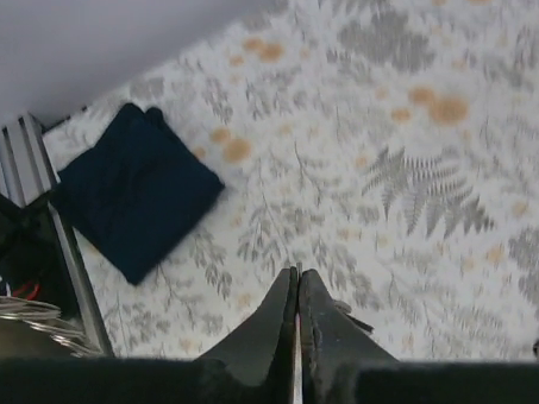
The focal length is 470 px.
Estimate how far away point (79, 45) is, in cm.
71.8
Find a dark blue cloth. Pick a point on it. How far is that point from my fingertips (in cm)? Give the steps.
Where the fingertips would meet: pixel (300, 278), depth ~ 14.9 cm
Dark blue cloth: pixel (138, 190), depth ~ 56.2 cm
Forward = object depth - fingertip depth = 56.2 - 14.9 = 41.3 cm
Right of the fingertips ~ -19.8 cm
Down from the fingertips ~ -5.5 cm
Total distance = sqrt(forward**2 + right**2 + down**2) = sqrt(41.3**2 + (-19.8)**2 + (-5.5)**2) = 46.1 cm
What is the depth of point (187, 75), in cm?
70.3
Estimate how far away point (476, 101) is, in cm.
55.1
